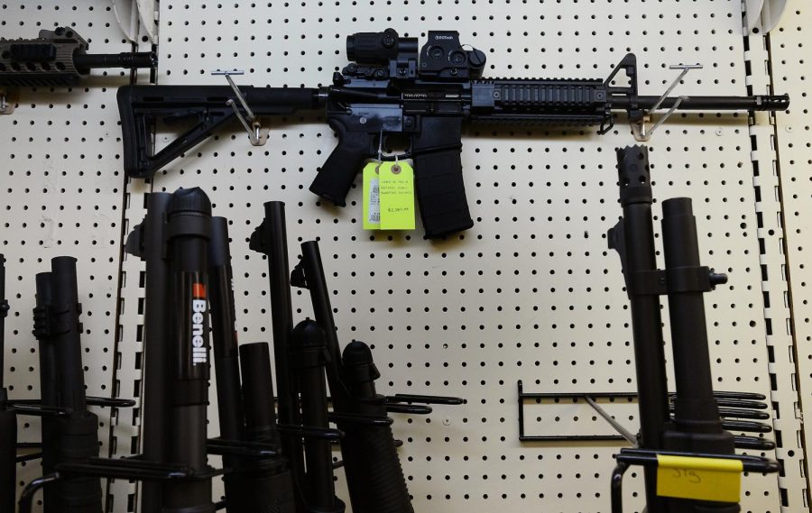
1. So how far away from us is the metal pegboard hook at (x=647, y=116) in this picture in mm? Tell me briefly.
Around 1122 mm.
2. Pixel (x=725, y=27) vs the yellow price tag at (x=699, y=478), which is nearer the lens? Tell me briefly.
The yellow price tag at (x=699, y=478), I think.
3. Who's closer to the camera, the black metal bracket at (x=723, y=399) or the ar-15 rifle at (x=402, y=110)? Tell me briefly.
Looks like the black metal bracket.
4. What's the camera's distance to pixel (x=131, y=334) in mm? Tell me briefly.
1079 mm or so.
5. Measure the yellow price tag at (x=699, y=478) to the metal pegboard hook at (x=647, y=116), straight line. Report lengths in mm. Tell me briefly.
About 646 mm.
6. Pixel (x=763, y=294): more than 800 mm from the lens or not? Write 1 for yes and 0 for no.
1
7. So how far away from us is pixel (x=603, y=187) in this picture in mm? Tell me briefly.
Approximately 1113 mm.
